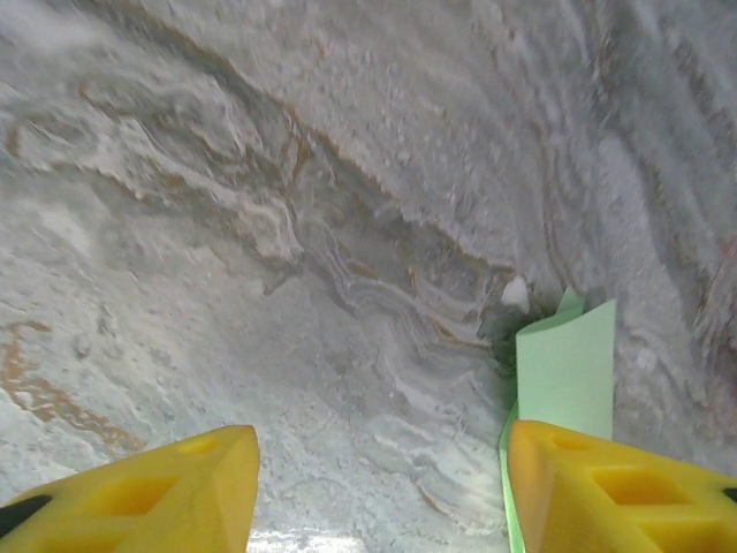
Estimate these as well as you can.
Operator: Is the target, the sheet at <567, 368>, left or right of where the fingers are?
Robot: right
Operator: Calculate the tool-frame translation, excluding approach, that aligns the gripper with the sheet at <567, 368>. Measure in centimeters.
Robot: 10.3 centimeters right and 8.0 centimeters down
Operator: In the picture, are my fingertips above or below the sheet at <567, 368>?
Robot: below
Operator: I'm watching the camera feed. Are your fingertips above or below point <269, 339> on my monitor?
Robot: below
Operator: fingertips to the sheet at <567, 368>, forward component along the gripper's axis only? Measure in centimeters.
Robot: 13.4 centimeters
